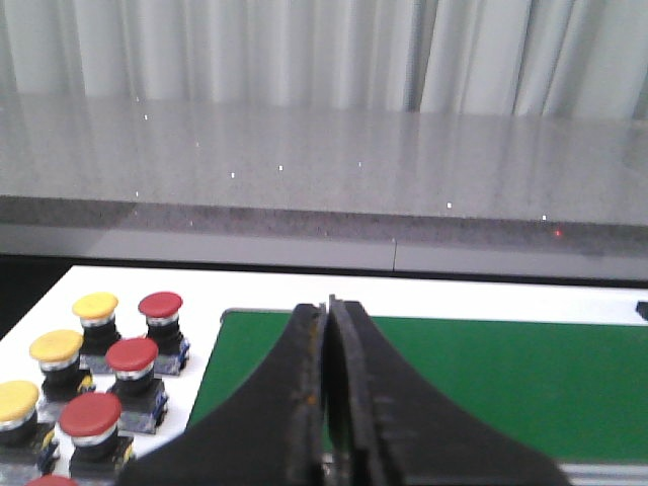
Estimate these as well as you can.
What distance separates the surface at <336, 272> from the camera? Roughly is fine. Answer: approximately 0.65 m
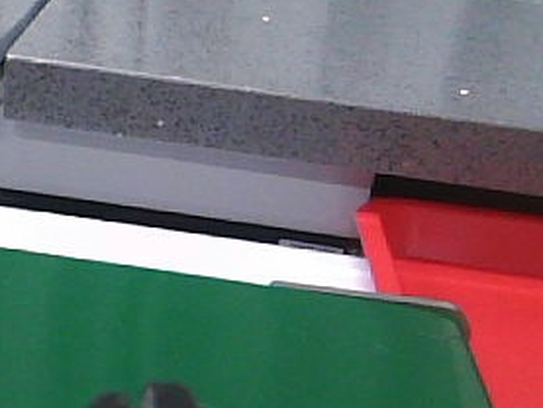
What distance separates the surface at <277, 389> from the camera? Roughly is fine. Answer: approximately 0.33 m
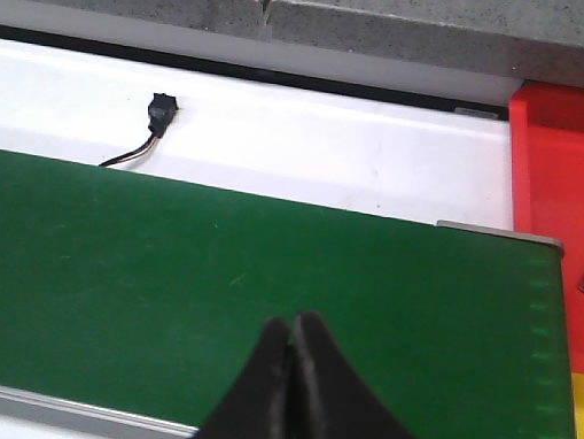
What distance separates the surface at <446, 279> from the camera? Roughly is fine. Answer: approximately 0.34 m
